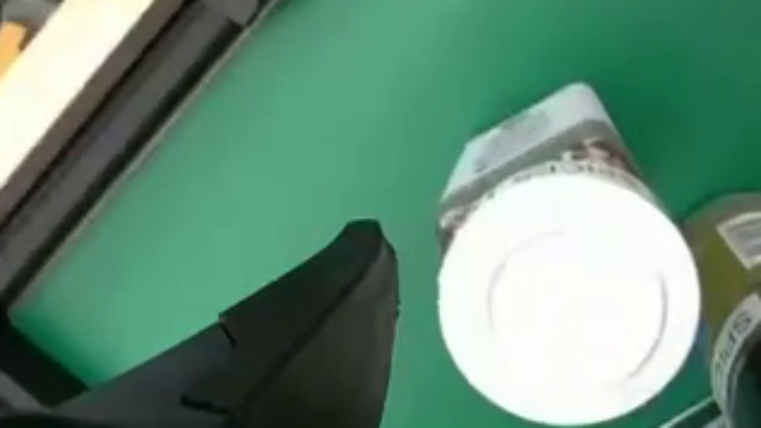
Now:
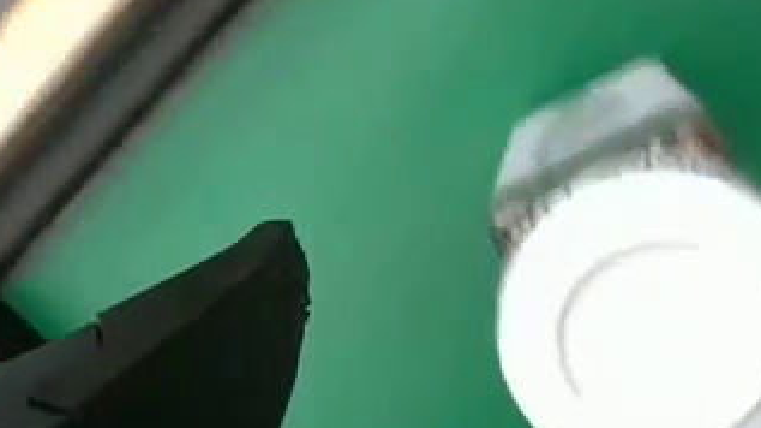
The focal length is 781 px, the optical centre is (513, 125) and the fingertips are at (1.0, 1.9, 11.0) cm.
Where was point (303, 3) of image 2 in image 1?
[274, 47]
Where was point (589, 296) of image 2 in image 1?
[509, 272]
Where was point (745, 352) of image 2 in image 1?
[634, 315]
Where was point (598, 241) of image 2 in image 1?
[515, 232]
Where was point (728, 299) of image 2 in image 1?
[621, 274]
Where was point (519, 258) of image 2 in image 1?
[452, 249]
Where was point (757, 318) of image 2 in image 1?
[643, 290]
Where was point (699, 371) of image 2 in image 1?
[600, 332]
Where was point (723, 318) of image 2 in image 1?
[618, 290]
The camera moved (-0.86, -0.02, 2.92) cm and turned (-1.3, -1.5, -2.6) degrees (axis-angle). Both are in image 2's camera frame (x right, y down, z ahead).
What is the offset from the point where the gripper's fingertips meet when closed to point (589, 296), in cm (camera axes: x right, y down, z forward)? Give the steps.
Match in image 1: (509, 272)
Lens distortion: small
With the camera's turn undone = (509, 272) rotated by (1.3, 1.5, 2.6) degrees = (523, 254)
Disparity in x = 523 − 589 = -66 px
Pixels from centre = 523 − 513 = 10 px
Depth = (focal length × move right − pixels from centre × move ahead) ÷ disparity = (781 × (-0.86) − 10 × 2.92) ÷ (-66) = (-671.66 − 29.2) ÷ (-66) = -700.86 ÷ (-66) = 10.6 cm
Right of the camera = (x − centre x) × depth ÷ focal length = (589 − 513) × 10.6 ÷ 781 = 1.0 cm
Down from the camera = (y − centre y) × depth ÷ focal length = (296 − 125) × 10.6 ÷ 781 = 2.3 cm
Offset = (right, down, depth) − fingertips = (1.0, 2.3, 10.6) − (1.0, 1.9, 11.0) = (0.0, 0.4, -0.4) cm
Between the fingers? yes
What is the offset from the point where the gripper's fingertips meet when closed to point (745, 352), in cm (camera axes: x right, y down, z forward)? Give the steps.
Match in image 1: (634, 315)
Lens distortion: small
With the camera's turn undone = (634, 315) rotated by (1.3, 1.5, 2.6) degrees = (646, 303)
Disparity in x = 646 − 745 = -99 px
Pixels from centre = 646 − 513 = 133 px
Depth = (focal length × move right − pixels from centre × move ahead) ÷ disparity = (781 × (-0.86) − 133 × 2.92) ÷ (-99) = (-671.66 − 388.36) ÷ (-99) = -1060.02 ÷ (-99) = 10.7 cm
Right of the camera = (x − centre x) × depth ÷ focal length = (745 − 513) × 10.7 ÷ 781 = 3.2 cm
Down from the camera = (y − centre y) × depth ÷ focal length = (352 − 125) × 10.7 ÷ 781 = 3.1 cm
Offset = (right, down, depth) − fingertips = (3.2, 3.1, 10.7) − (1.0, 1.9, 11.0) = (2.2, 1.2, -0.3) cm
Between the fingers? maybe
